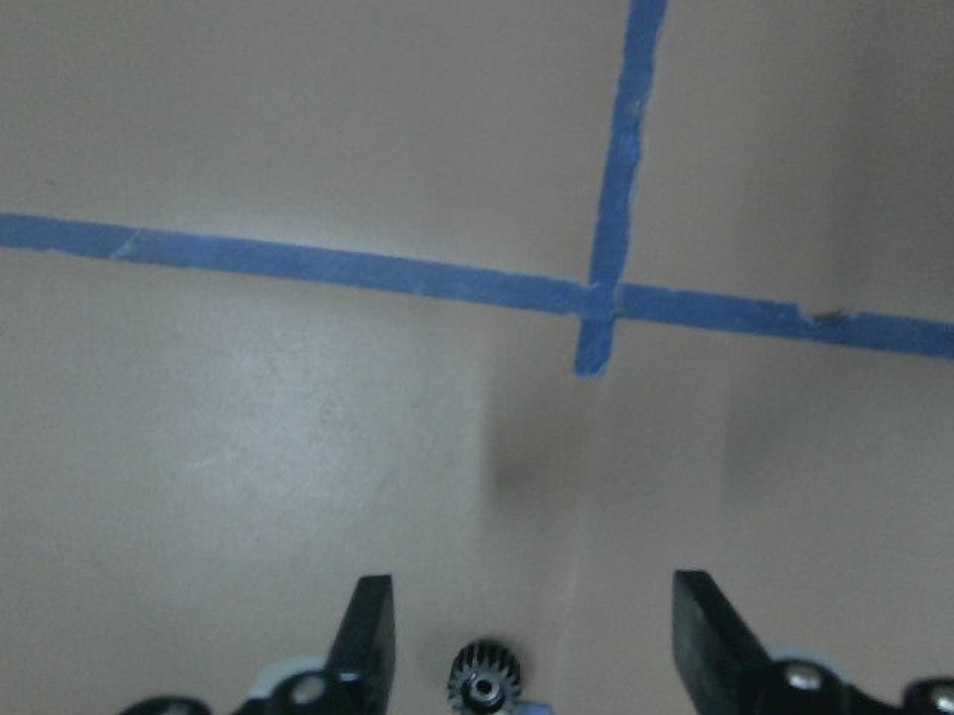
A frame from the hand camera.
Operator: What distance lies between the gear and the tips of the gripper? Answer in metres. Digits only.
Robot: 0.059
